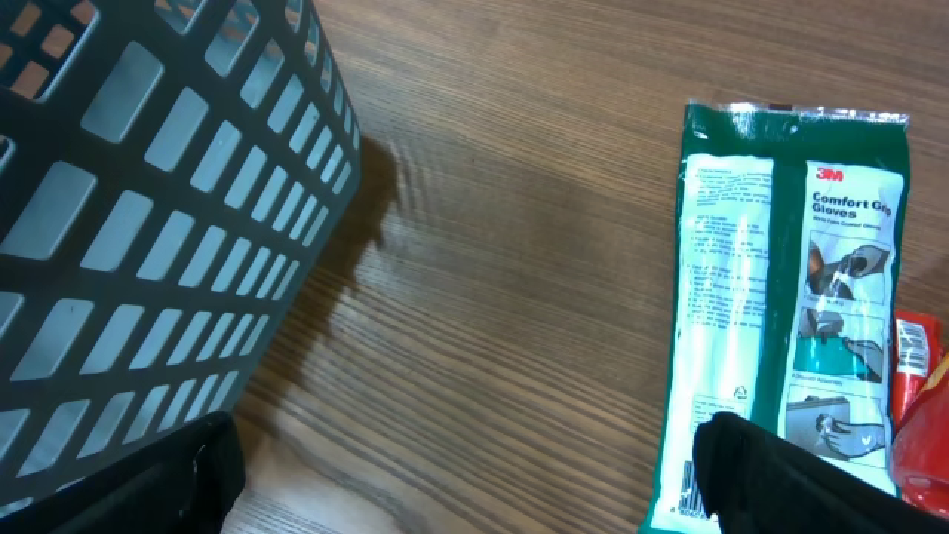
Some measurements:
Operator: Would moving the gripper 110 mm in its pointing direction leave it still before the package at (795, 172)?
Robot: yep
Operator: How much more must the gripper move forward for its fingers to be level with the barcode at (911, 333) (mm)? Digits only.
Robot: 174
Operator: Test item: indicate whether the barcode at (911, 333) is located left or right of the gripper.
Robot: right
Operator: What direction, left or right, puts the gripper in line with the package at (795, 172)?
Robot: right
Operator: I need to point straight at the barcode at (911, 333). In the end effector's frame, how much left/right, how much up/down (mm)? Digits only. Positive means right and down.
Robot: (267, 91)
